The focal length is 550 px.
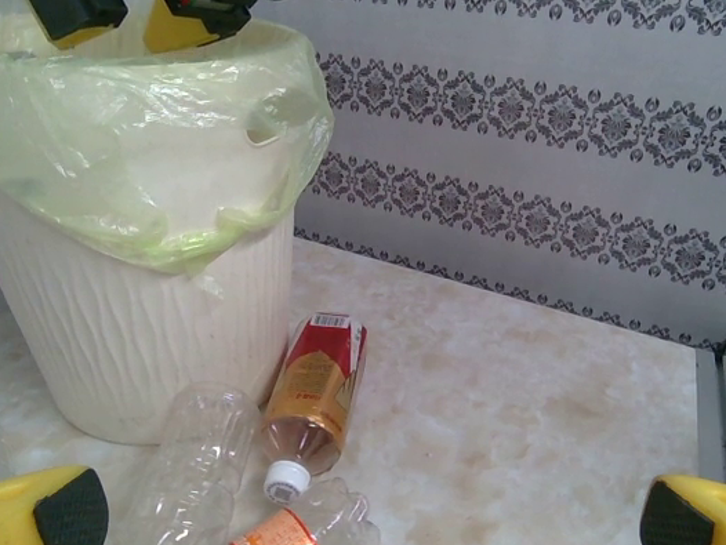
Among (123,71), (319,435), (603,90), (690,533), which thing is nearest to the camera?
(690,533)

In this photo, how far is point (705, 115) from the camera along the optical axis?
56.3cm

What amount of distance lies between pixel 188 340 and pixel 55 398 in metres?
0.152

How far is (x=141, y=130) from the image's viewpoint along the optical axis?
298 mm

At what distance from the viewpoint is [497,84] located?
648mm

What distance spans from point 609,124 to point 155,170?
0.505 metres

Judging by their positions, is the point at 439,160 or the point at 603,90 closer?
the point at 603,90

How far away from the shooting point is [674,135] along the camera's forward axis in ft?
1.916

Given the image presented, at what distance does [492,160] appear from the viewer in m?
0.690

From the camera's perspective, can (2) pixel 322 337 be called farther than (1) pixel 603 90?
No

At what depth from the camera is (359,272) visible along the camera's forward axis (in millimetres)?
709

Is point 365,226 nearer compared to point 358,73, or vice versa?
point 358,73

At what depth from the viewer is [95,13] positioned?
308mm

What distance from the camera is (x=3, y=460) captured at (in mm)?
414

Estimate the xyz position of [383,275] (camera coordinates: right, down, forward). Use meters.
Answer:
(0.026, 0.004, 0.707)

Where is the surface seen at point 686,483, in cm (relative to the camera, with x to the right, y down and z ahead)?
(5.1, 3.3, 8.3)

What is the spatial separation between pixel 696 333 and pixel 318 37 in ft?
2.005

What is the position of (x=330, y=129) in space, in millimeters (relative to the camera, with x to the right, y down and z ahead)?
(-22, -98, 379)

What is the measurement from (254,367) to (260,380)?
0.071 feet

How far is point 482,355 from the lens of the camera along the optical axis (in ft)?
1.863

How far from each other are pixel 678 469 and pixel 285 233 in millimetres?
382

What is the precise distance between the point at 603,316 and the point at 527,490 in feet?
1.184

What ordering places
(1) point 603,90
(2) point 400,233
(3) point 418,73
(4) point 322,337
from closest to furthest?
(4) point 322,337 < (1) point 603,90 < (3) point 418,73 < (2) point 400,233
